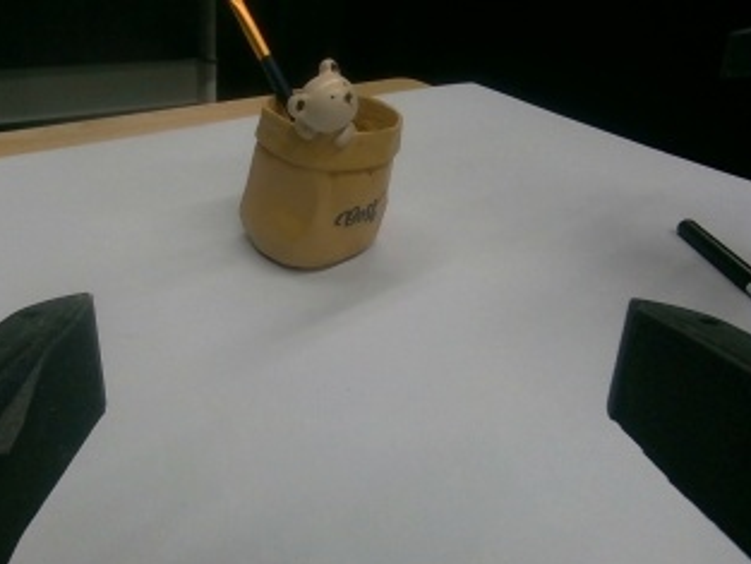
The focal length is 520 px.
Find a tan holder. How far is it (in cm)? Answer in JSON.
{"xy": [315, 198], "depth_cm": 26.3}
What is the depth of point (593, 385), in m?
0.241
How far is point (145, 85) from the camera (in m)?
1.716
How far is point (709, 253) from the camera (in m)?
0.343
